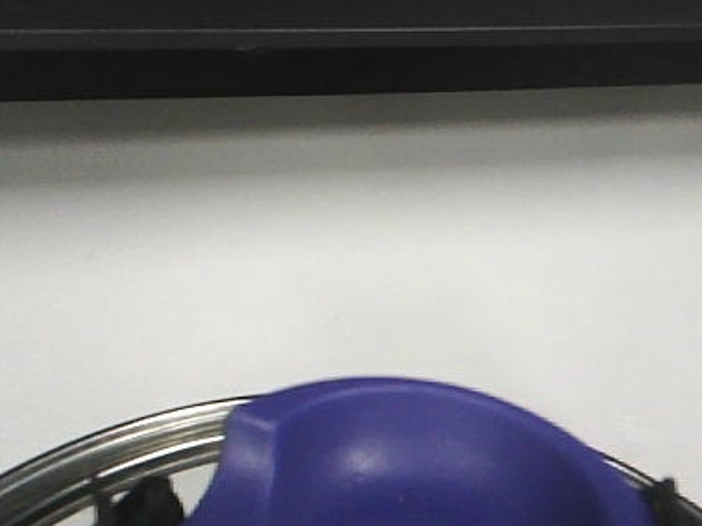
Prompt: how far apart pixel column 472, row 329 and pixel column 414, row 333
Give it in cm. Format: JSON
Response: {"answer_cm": 2.9}

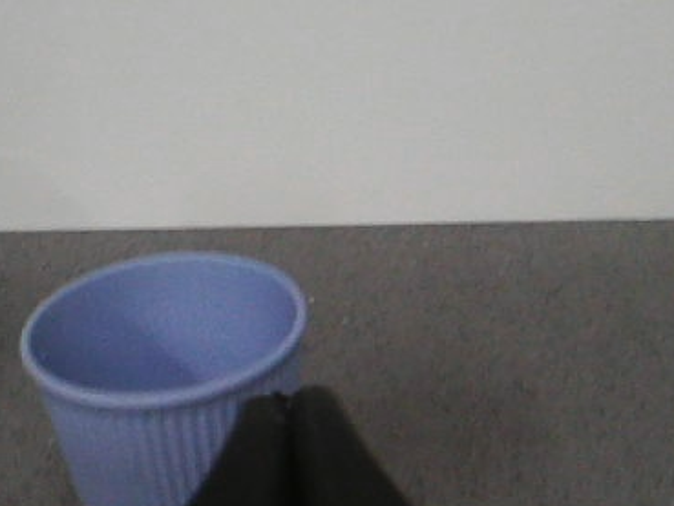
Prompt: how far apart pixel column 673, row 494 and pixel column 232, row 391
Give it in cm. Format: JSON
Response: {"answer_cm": 19.8}

